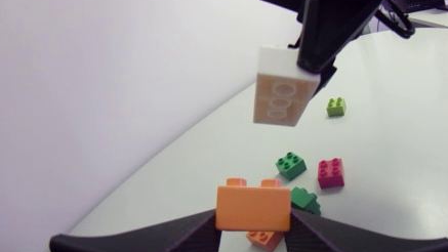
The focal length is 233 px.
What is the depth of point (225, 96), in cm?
76.7
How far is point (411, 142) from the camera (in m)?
0.27
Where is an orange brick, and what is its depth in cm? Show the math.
Pixel: (253, 207)
Edges: (216, 203), (291, 205)
Size in pixels = sqrt((291 - 216)^2 + (205 - 203)^2) = 75 px
Physical size: about 3.4 cm
Depth = focal length * physical size / size in pixels = 233 * 3.4 / 75 = 10.6 cm
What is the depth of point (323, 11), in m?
0.11
